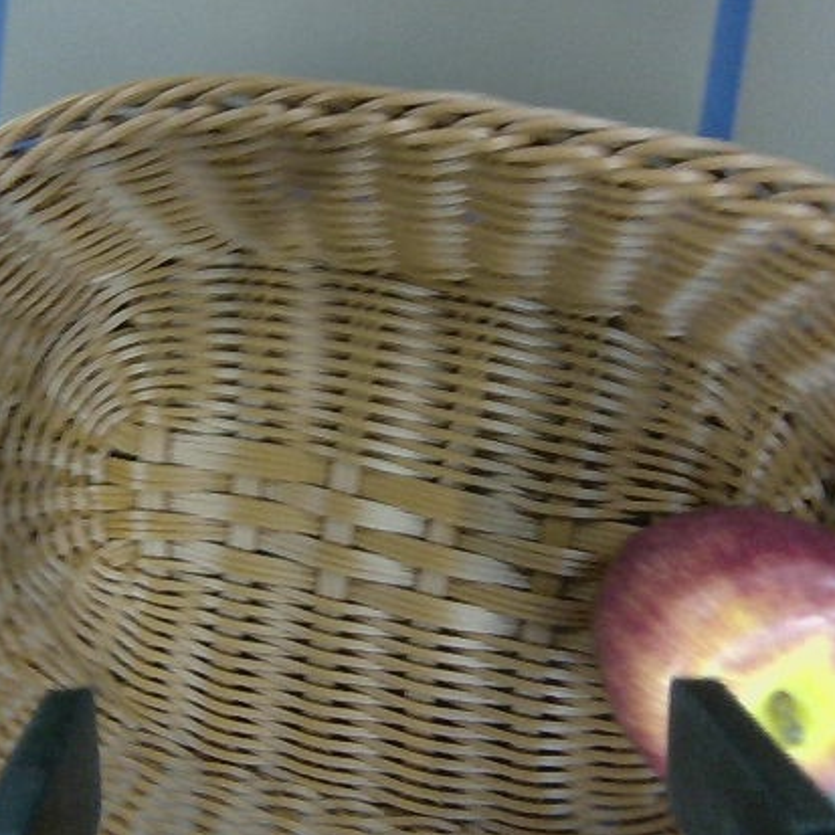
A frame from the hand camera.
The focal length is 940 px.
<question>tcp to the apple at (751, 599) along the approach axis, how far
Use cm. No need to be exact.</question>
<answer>7</answer>
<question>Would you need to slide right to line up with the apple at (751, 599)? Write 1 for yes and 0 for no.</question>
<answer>1</answer>
